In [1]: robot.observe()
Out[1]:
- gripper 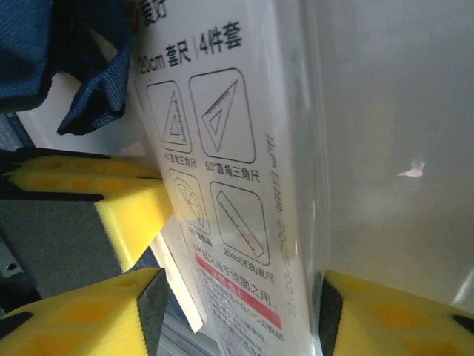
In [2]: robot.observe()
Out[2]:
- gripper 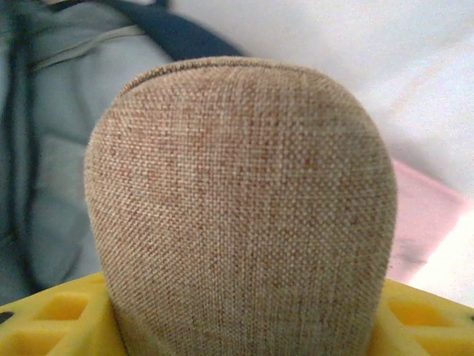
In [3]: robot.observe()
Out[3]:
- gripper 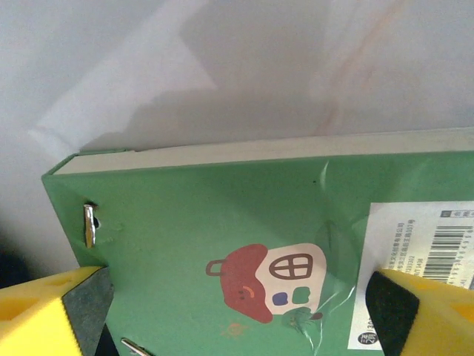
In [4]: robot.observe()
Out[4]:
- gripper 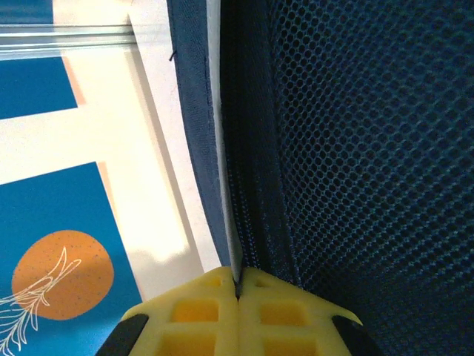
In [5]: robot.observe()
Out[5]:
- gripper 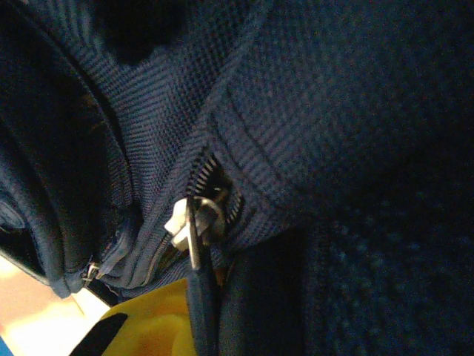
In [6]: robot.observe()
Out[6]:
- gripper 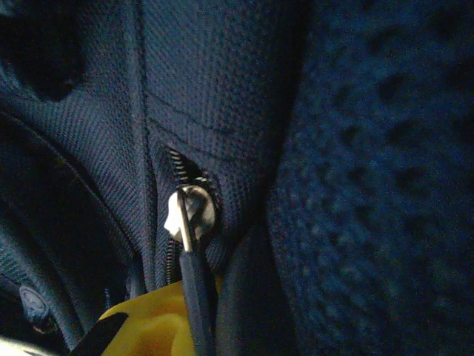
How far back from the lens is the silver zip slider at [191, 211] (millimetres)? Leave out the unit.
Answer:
88
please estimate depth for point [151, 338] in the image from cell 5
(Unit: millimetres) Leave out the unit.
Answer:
61
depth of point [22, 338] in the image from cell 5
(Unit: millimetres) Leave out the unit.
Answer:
584
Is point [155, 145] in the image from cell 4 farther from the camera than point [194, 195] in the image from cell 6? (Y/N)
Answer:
Y.
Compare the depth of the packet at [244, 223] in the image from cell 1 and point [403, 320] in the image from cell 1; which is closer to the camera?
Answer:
point [403, 320] in the image from cell 1
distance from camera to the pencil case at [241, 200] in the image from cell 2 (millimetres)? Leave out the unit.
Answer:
56
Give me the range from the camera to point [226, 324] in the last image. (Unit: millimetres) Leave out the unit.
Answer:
61
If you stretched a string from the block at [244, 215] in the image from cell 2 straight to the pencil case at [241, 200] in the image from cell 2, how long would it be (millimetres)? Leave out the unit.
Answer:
3
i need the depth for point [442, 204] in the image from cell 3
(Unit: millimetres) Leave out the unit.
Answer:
77
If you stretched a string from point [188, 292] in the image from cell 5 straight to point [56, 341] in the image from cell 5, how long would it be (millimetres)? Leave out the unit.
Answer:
737
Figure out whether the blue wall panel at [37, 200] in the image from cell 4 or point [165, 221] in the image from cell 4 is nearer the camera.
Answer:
blue wall panel at [37, 200] in the image from cell 4
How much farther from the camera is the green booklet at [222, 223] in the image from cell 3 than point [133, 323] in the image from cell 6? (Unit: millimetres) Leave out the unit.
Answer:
22
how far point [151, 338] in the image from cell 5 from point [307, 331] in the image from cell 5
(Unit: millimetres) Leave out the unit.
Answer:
33
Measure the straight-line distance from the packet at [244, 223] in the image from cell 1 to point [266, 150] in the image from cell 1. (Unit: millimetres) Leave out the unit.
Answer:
28
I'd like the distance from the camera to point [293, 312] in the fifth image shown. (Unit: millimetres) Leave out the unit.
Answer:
64
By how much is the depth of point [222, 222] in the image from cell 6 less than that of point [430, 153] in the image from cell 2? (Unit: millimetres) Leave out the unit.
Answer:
107
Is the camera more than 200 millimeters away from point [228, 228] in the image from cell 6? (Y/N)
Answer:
N.
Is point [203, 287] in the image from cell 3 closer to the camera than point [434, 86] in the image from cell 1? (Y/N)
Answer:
N.
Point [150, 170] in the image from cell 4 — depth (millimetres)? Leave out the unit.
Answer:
621
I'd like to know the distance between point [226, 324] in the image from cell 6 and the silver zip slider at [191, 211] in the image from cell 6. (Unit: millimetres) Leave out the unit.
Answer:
36
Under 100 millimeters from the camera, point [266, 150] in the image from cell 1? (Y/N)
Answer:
Y.
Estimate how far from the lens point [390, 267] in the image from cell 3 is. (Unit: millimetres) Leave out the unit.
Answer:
87
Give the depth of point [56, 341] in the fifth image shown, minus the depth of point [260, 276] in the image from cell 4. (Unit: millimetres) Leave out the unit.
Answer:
533
